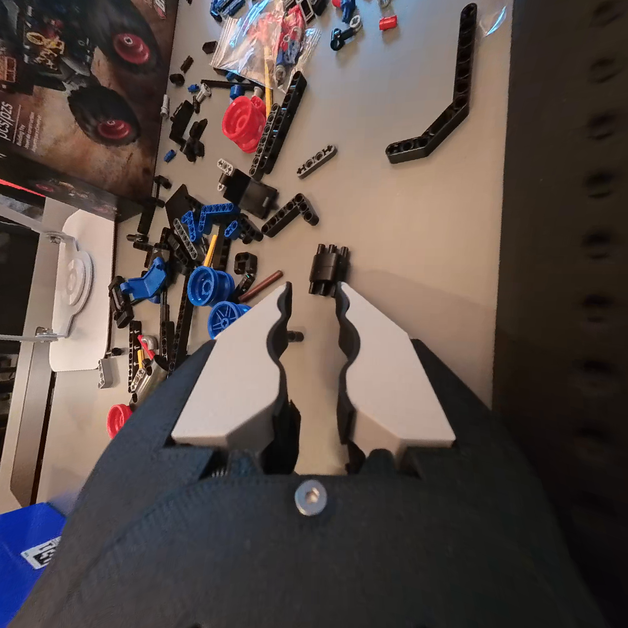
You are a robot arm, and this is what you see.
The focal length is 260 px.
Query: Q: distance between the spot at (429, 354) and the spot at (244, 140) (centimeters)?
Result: 20.8
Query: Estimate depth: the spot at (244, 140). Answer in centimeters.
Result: 20.3
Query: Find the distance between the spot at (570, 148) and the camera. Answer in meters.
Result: 0.098
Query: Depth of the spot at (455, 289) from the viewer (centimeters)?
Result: 12.9
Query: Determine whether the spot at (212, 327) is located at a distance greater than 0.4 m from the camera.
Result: nope
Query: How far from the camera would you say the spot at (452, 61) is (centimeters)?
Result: 14.2
